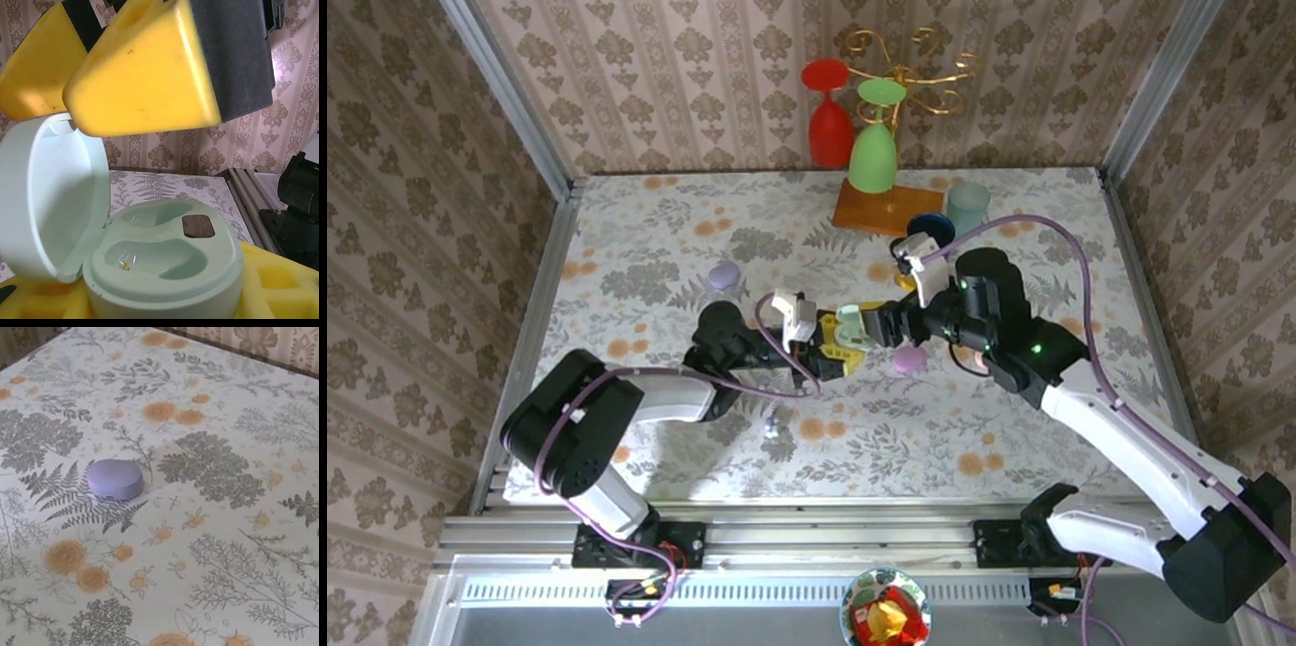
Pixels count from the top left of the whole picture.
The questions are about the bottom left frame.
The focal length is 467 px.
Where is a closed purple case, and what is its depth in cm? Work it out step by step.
Pixel: (115, 478)
Edge pixels: (87, 480), (143, 480)
Apparent size = 143 - 87 = 56 px
True size: about 5.9 cm
Distance from the camera = focal length * true size / apparent size = 467 * 5.9 / 56 = 49.2 cm
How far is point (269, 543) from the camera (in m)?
0.43
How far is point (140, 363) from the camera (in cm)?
65.8
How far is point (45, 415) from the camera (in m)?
0.61
